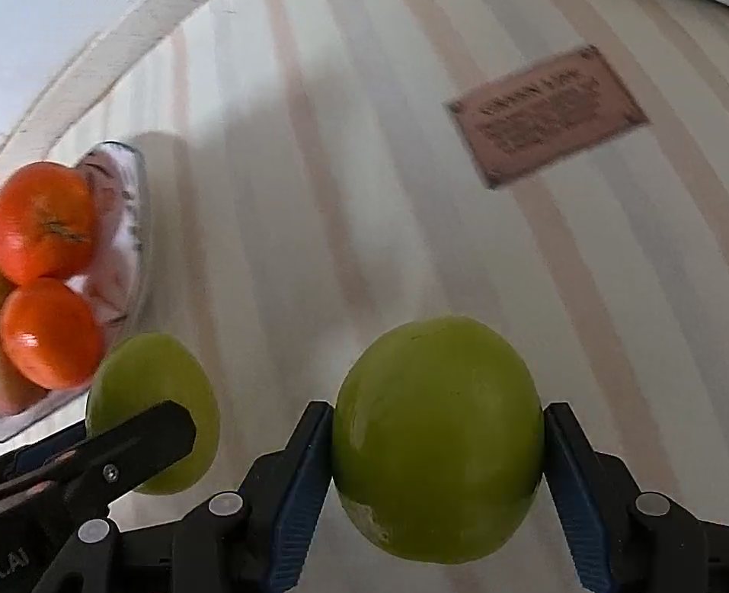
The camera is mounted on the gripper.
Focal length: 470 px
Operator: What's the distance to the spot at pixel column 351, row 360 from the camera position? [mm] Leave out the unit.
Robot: 189
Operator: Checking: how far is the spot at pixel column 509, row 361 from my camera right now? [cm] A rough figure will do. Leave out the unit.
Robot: 10
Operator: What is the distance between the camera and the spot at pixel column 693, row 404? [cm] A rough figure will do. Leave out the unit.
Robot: 13
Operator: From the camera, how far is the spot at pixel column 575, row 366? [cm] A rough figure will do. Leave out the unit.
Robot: 15
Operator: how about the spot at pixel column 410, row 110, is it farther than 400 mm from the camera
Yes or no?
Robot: no
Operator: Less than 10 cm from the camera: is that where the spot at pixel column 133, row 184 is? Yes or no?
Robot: no
